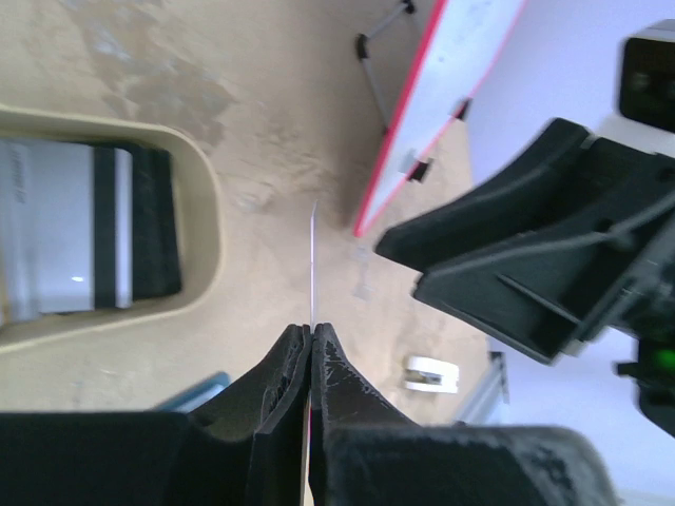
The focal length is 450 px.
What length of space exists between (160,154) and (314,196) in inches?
6.79

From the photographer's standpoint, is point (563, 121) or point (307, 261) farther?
point (307, 261)

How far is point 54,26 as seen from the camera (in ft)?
0.785

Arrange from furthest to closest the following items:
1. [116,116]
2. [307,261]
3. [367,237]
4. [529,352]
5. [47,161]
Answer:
1. [367,237]
2. [307,261]
3. [116,116]
4. [47,161]
5. [529,352]

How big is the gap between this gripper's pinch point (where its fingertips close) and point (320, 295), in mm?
269

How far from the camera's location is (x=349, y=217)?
456 mm

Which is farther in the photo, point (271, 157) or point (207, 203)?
point (271, 157)

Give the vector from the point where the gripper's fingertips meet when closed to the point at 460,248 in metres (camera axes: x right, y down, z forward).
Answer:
(0.068, -0.029, 0.072)

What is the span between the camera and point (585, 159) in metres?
0.223

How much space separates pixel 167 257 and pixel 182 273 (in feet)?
0.054

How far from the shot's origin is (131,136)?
242 millimetres

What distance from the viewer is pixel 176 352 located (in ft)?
0.967

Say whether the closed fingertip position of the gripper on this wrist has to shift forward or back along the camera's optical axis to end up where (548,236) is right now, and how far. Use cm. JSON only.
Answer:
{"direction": "forward", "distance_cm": 3.6}

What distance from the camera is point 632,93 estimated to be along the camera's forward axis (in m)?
0.221

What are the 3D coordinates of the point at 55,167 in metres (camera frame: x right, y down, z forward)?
(-0.140, -0.043, 0.223)

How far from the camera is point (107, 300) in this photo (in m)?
0.239

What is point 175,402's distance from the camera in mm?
292

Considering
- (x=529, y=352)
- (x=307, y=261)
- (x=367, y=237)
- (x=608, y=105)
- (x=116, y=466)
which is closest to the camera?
(x=116, y=466)

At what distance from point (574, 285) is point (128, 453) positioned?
207mm

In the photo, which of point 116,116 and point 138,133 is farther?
point 116,116

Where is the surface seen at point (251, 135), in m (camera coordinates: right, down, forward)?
(-0.067, -0.091, 0.352)

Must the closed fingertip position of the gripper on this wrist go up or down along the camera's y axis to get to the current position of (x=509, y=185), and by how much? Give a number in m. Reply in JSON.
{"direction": "up", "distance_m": 0.059}

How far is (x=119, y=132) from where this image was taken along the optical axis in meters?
0.232

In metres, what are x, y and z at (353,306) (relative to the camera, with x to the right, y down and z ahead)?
(0.016, 0.054, 0.458)

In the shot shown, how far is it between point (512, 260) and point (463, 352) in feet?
1.793

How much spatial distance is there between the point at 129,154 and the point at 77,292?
0.078 metres

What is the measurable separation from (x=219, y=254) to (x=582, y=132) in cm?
20.4
